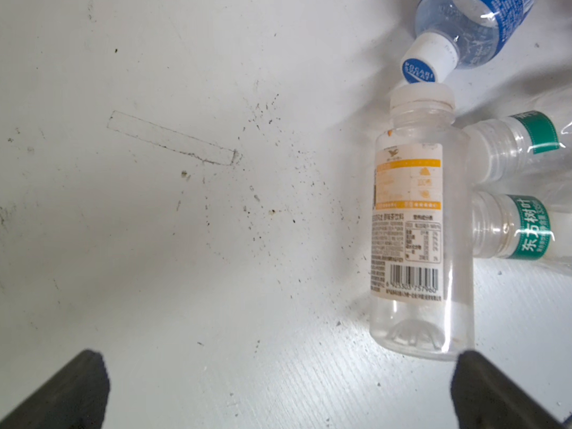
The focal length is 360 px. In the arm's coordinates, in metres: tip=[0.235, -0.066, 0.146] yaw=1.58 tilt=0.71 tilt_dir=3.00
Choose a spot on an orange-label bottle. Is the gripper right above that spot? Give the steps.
Orange-label bottle: at (415, 226)
Going straight down, the gripper lands at: (249, 308)
Offset right in the image ≈ 0.087 m
Offset up in the image ≈ 0.044 m
Image right, in the arm's axes = (cos(yaw), sin(yaw)) = (cos(1.58), sin(1.58)) = (-0.009, 1.000)
Image up, in the arm's axes = (-sin(yaw), cos(yaw)) = (-1.000, -0.009)
Move = offset right × image right + offset up × image up = 0.087 × (-0.009, 1.000) + 0.044 × (-1.000, -0.009) = (-0.045, 0.087) m
Goal = tip + move = (0.235, -0.066) + (-0.045, 0.087) = (0.190, 0.021) m
Length of the move = √((-0.045)² + 0.087²) = 0.098 m
Lined up (within 0.02 m)? 0.098 ≥ 0.02, so no
